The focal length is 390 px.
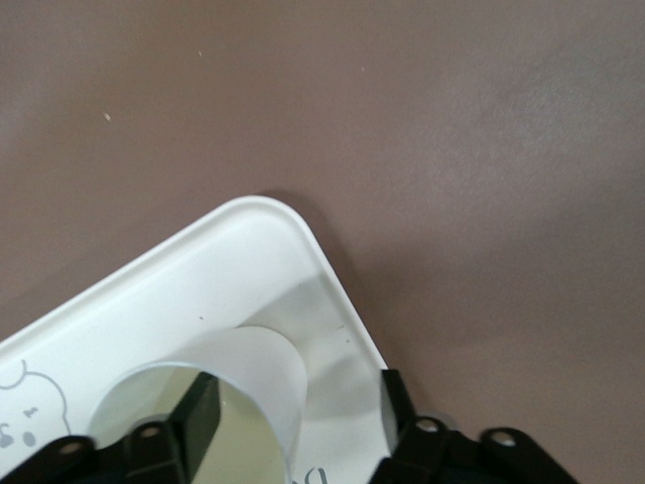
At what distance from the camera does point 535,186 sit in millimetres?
188

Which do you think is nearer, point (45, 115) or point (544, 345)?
point (544, 345)

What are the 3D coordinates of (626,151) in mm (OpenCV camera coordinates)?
(141, -43, 181)

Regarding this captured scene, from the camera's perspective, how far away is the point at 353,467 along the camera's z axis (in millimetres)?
206

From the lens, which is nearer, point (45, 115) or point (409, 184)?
point (409, 184)

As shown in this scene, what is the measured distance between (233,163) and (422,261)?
11.2cm

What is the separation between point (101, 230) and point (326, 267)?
13.3cm

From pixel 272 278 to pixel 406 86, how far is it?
0.119 meters

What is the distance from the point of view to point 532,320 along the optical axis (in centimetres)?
19.2

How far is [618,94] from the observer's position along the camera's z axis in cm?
18.0

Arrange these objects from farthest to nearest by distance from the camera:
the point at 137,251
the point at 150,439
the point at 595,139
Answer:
the point at 137,251 > the point at 595,139 > the point at 150,439

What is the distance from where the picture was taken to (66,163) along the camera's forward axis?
0.731ft

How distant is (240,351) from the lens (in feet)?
0.534

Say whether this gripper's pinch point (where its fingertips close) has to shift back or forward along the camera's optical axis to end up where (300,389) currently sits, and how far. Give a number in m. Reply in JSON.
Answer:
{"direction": "forward", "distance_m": 0.020}

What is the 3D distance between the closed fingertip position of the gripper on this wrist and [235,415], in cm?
5.9

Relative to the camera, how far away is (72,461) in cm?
9.8

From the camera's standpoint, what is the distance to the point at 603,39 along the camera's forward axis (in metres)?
0.179

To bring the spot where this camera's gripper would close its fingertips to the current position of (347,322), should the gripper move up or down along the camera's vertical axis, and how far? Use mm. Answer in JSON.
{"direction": "up", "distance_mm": 19}

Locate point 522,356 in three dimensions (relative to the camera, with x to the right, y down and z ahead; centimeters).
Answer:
(9.9, 5.6, 19.4)

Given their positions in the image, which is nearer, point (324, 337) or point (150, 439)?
point (150, 439)

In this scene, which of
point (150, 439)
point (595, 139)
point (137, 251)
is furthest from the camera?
point (137, 251)

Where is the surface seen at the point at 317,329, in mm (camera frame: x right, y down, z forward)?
(-4, 45, 203)

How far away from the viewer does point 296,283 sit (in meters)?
0.203

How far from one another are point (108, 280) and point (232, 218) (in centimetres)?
8.0

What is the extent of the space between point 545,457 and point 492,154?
0.137 metres

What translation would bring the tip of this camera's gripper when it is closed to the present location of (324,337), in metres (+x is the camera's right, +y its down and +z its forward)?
(0.010, -0.011, 0.039)

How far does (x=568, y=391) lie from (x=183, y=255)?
20.9cm
